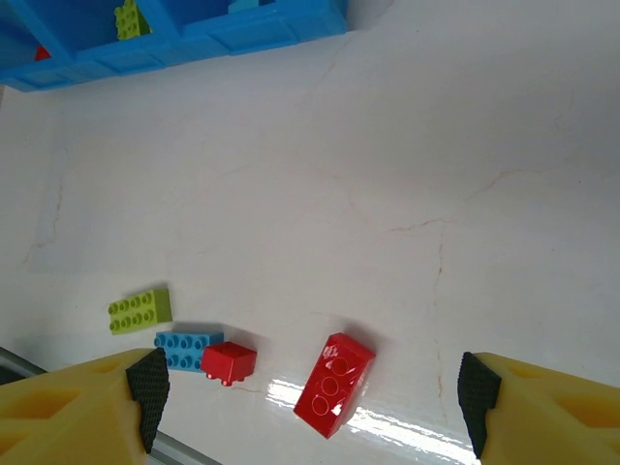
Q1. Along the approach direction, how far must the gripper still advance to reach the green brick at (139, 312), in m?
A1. 0.218

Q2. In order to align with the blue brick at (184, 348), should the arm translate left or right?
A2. left

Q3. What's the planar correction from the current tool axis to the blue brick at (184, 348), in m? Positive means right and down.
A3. [-0.109, 0.163]

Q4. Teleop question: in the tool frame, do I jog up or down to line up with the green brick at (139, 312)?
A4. down

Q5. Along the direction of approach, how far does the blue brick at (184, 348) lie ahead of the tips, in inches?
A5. 7.0

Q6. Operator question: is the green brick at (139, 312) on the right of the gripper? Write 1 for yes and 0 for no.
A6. 0

